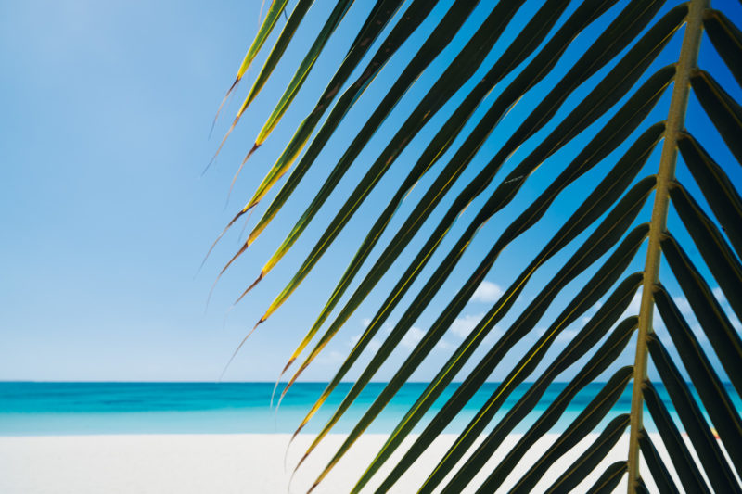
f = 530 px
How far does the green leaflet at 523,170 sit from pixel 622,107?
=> approx. 0.134 m
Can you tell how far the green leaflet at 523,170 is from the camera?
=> approx. 0.600 m
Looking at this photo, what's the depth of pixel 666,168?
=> approx. 0.618 m
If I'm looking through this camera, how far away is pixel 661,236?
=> approx. 0.645 m
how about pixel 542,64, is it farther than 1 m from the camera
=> no
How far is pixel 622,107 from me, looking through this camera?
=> approx. 0.604 m
